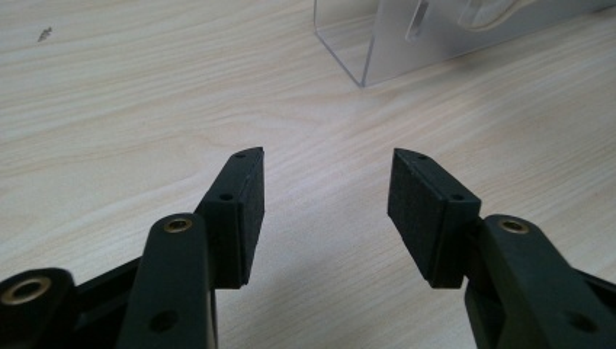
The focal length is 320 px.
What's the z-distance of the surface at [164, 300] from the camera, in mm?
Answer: Roughly 53 mm from the viewpoint.
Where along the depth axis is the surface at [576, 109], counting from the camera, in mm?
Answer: It's 196 mm away.
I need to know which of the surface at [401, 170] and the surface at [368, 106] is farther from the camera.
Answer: The surface at [368, 106] is further away.
